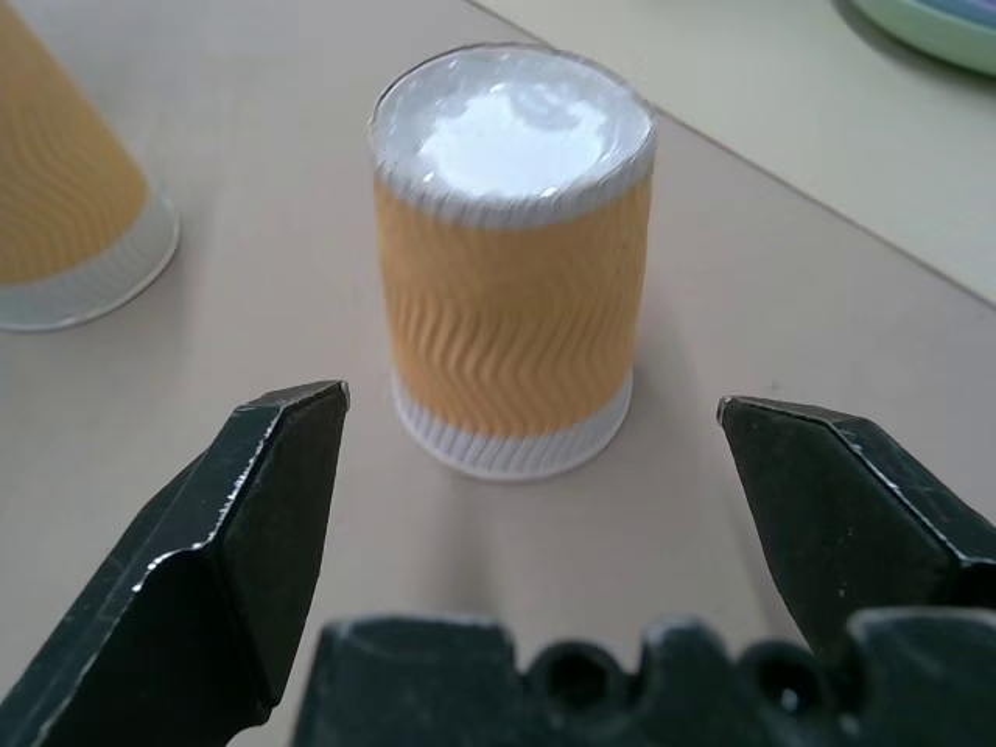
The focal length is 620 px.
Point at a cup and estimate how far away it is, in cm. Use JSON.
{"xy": [514, 148], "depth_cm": 12.0}
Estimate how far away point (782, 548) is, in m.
0.09
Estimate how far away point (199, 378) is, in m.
0.20
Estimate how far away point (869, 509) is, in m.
0.07
